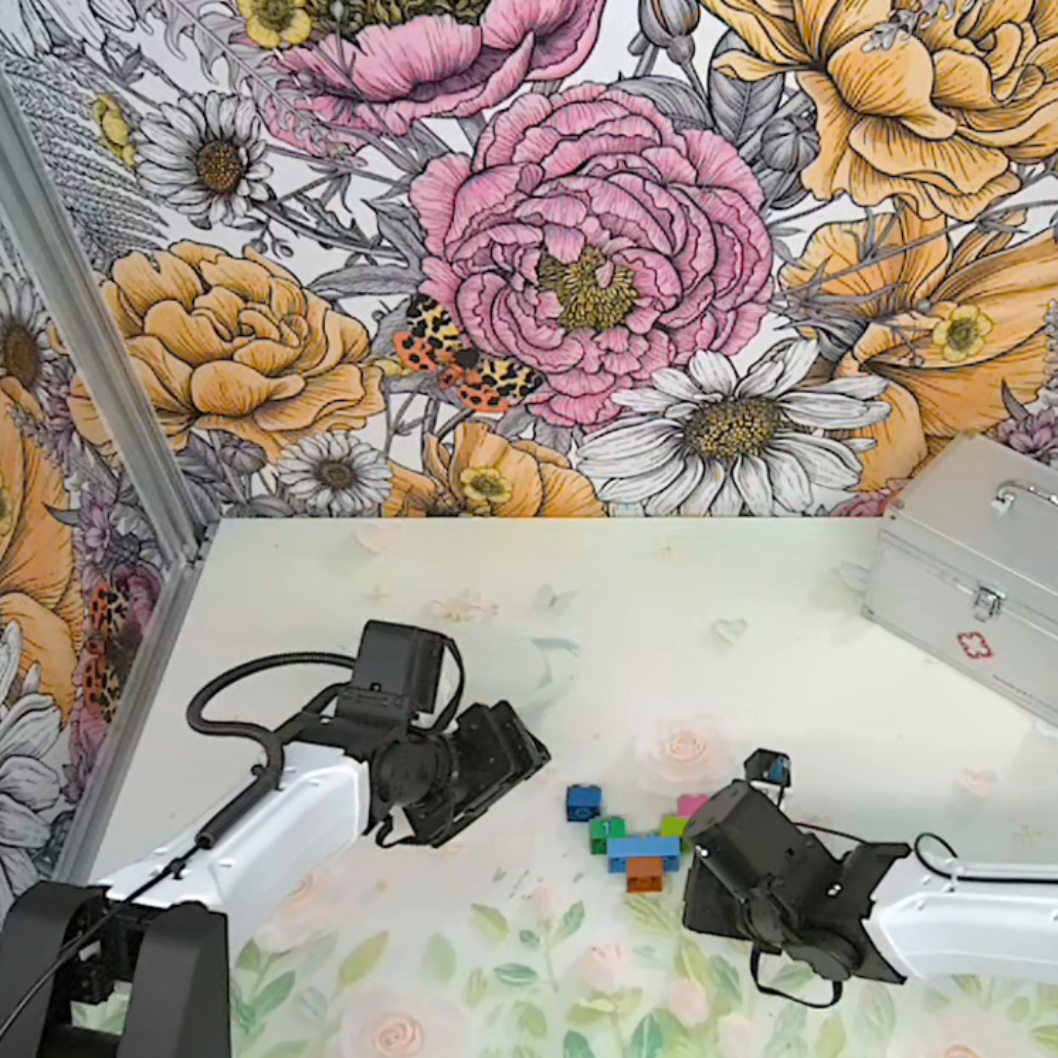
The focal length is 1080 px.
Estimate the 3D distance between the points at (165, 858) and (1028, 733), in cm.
81.6
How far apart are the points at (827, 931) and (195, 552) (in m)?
0.907
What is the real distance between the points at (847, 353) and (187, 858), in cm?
81.3
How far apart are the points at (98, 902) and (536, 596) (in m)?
0.725
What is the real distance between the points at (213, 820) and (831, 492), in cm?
85.0
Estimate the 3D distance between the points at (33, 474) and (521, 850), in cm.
56.1
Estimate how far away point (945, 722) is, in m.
1.083
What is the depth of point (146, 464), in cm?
117.3
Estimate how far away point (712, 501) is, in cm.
126.2
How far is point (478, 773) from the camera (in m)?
0.825
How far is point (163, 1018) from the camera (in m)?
0.453
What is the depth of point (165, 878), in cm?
50.3
